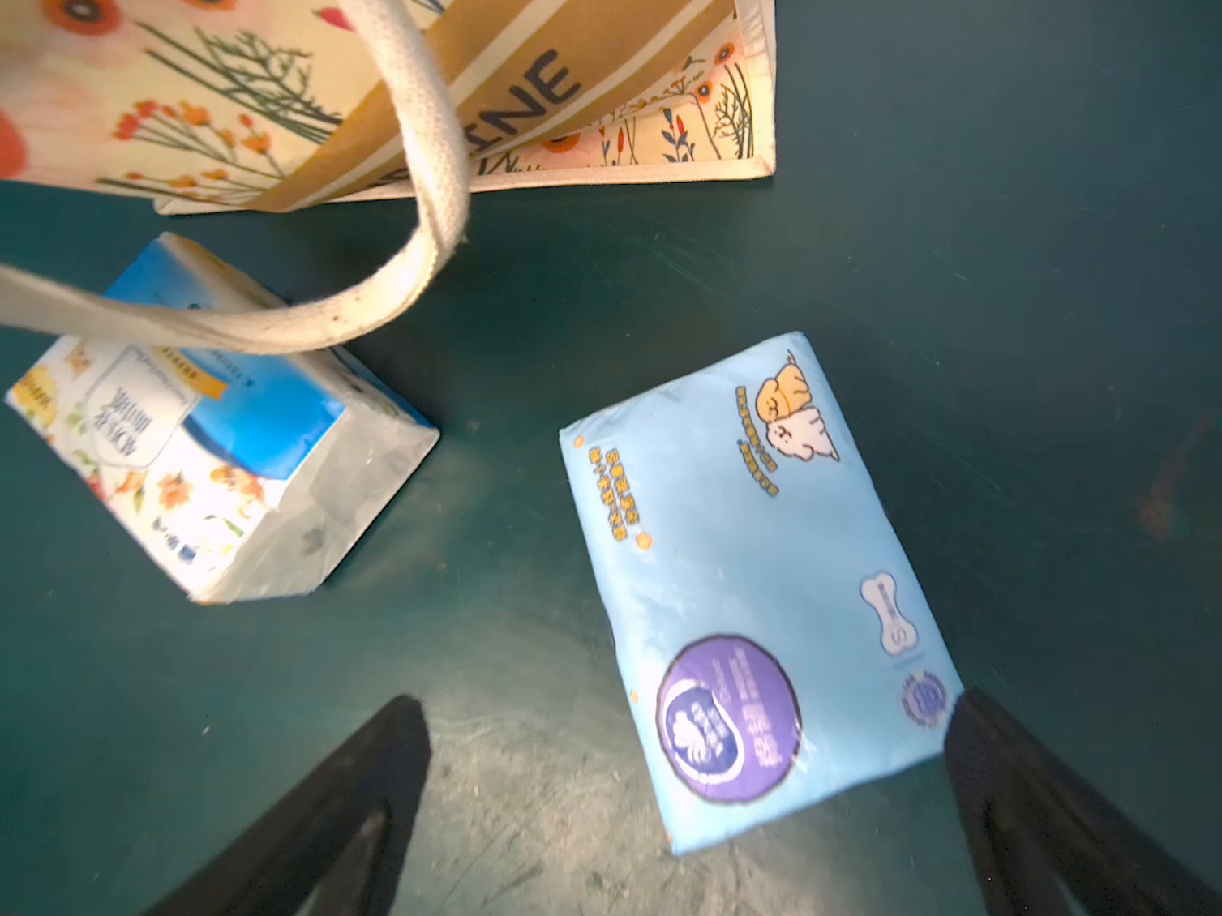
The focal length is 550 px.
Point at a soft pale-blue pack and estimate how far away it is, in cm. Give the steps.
Pixel: (790, 676)
Edge pixels: (615, 641), (893, 531)
Size in the image = √((893 - 615)² + (641 - 531)²) = 299 px
Physical size ≈ 10.0 cm
Distance = focal length × physical size / size in the image = 550 × 10.0 / 299 = 18.4 cm
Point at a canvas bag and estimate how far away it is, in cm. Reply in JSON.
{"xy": [200, 85], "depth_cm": 15.2}
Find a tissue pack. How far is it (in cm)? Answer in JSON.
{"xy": [244, 460], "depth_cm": 20.2}
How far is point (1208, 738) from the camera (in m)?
0.21
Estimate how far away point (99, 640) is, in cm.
26.3
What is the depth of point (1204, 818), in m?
0.20
